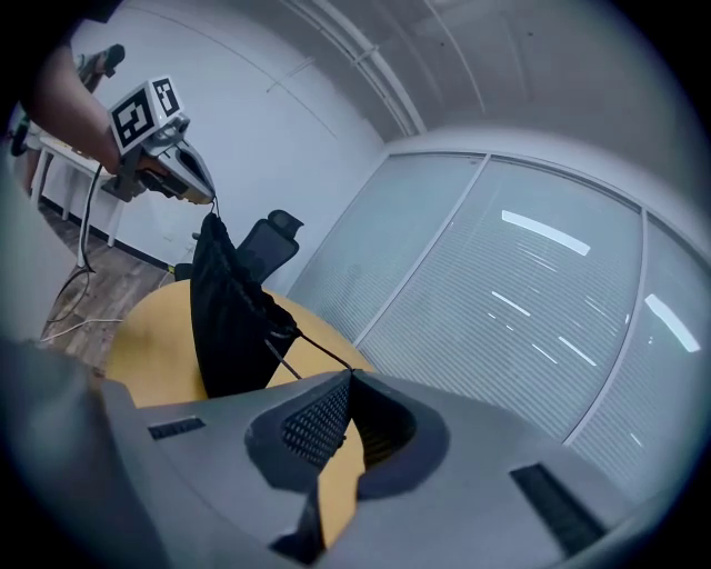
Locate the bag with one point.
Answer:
(228, 323)

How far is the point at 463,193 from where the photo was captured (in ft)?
2.75

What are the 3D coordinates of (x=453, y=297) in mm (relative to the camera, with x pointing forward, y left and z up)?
(712, -455, -47)

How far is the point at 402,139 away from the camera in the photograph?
1.47 m

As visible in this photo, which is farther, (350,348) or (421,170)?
(421,170)

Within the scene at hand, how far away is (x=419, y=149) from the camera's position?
1238 millimetres

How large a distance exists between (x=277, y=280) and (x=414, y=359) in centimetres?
149.5

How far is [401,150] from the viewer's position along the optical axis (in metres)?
1.39

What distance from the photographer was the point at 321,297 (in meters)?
1.33

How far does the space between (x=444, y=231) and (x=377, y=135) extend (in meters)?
1.54

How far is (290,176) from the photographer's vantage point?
129.2 centimetres

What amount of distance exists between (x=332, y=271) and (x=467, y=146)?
1.50m

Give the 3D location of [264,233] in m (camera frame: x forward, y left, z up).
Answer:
(1.210, 0.727, 0.427)

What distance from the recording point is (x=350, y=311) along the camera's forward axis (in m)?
1.09

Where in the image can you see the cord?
[326,351]

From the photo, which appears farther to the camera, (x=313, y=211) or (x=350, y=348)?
(x=313, y=211)

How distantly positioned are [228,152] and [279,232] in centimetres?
87.3

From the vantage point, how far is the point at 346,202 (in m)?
1.60

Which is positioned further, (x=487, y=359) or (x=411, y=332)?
(x=411, y=332)
